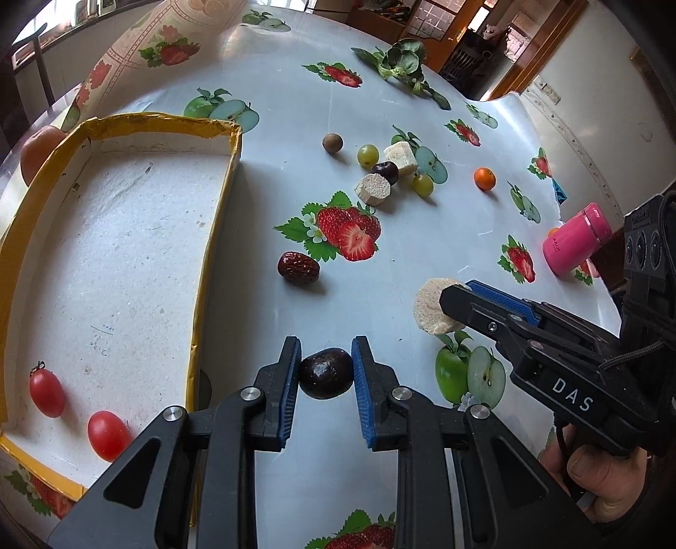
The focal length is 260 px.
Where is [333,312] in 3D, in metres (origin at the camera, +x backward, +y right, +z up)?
(-0.187, 0.006, -0.025)

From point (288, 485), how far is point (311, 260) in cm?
15.4

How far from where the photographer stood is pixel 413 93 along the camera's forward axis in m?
0.361

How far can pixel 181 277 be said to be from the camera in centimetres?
16.2

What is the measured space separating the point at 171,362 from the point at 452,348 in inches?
8.40

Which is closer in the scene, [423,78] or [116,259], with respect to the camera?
[116,259]

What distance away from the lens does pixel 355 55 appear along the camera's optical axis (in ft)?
1.090

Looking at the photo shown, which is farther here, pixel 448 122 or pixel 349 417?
pixel 448 122

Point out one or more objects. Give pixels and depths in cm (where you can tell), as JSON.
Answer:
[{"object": "dark plum", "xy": [326, 373], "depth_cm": 10.7}, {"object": "pink bottle", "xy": [576, 238]}, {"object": "yellow-rimmed box", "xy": [213, 236], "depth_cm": 14.1}, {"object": "red date", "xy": [298, 267], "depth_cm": 17.6}]

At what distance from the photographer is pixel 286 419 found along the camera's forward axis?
75mm

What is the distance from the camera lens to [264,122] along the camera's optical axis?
0.242 meters

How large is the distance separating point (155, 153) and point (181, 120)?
0.144 ft

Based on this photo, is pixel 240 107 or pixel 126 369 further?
pixel 240 107

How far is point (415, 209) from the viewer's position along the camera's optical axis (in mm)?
261

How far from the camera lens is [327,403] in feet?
0.513

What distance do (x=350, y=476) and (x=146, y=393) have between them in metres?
0.143

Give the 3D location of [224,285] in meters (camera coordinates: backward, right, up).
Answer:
(-0.172, -0.070, -0.005)

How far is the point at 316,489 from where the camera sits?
5.00 inches
